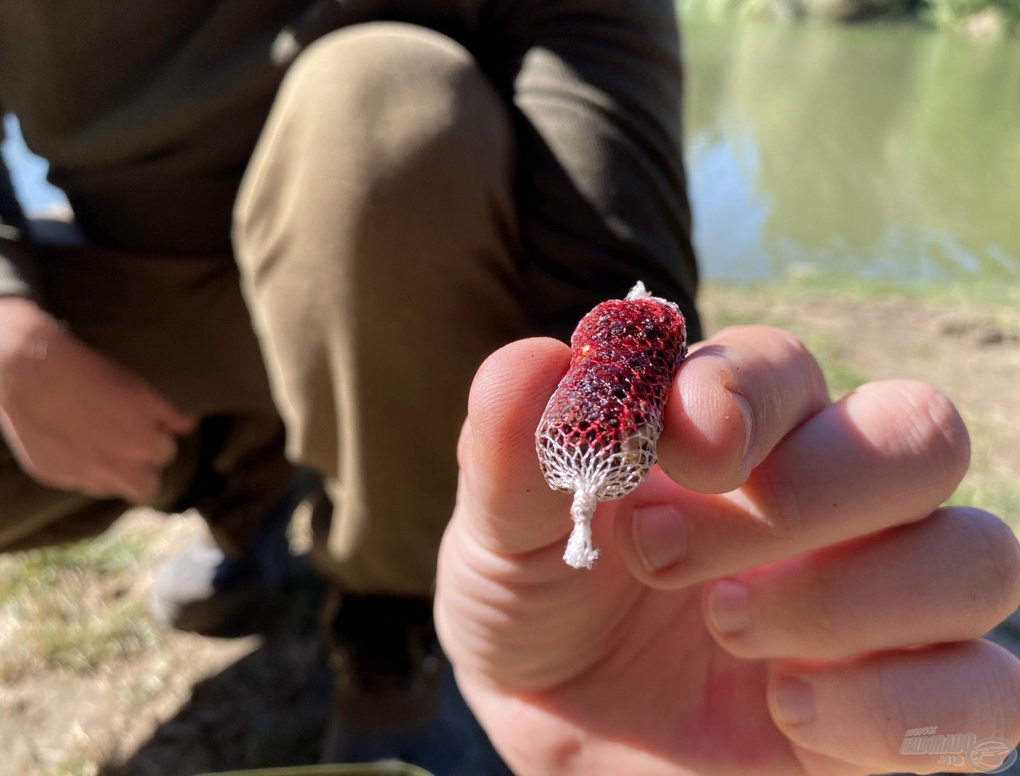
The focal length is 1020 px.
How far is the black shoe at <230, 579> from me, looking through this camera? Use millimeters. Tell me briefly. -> In camera coordinates, the black shoe at <230, 579> has a depth of 839 mm.
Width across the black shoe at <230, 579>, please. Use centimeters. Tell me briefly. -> For the black shoe at <230, 579>, the width is 9.1 cm.
